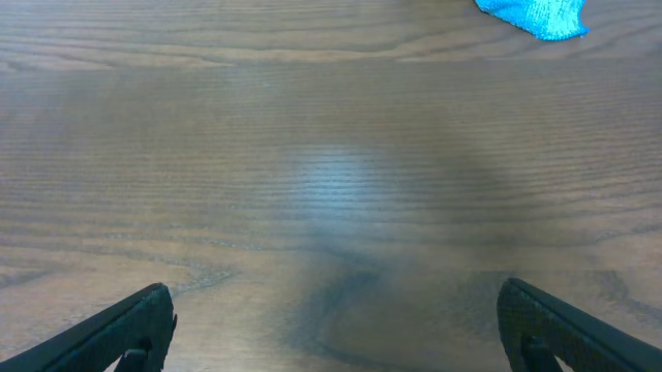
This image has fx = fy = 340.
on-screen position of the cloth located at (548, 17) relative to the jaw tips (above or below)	above
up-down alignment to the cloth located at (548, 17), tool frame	up by 8.4cm
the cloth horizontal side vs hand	right
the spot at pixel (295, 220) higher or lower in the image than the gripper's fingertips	higher
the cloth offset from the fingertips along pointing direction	25.1cm
